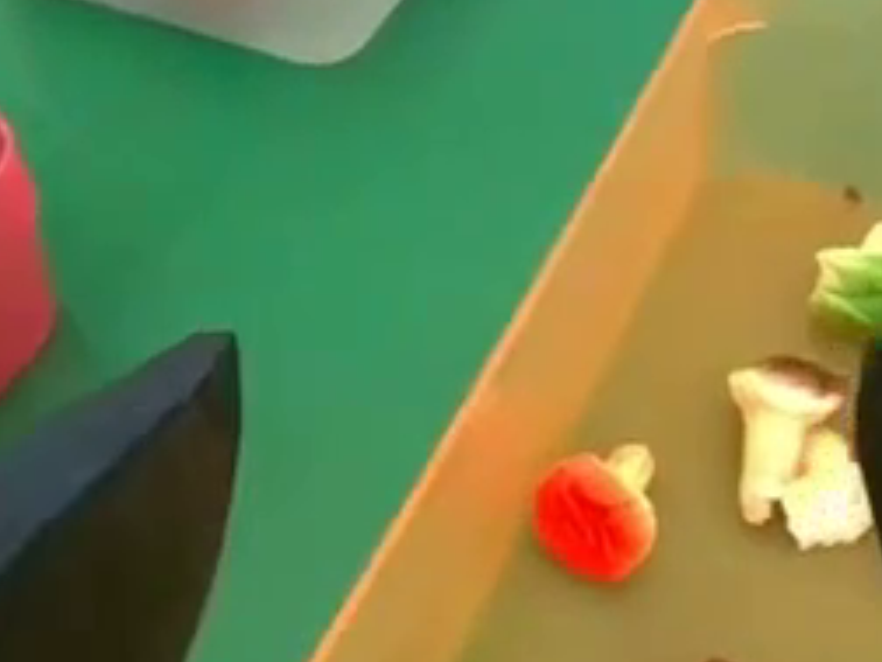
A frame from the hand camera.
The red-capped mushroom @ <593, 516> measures 2.5 centimeters across.
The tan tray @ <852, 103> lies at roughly 30.9 centimeters from the camera.
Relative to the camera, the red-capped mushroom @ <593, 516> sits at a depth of 24.7 centimeters.
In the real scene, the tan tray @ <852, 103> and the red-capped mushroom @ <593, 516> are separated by 13.9 centimeters, point to point.
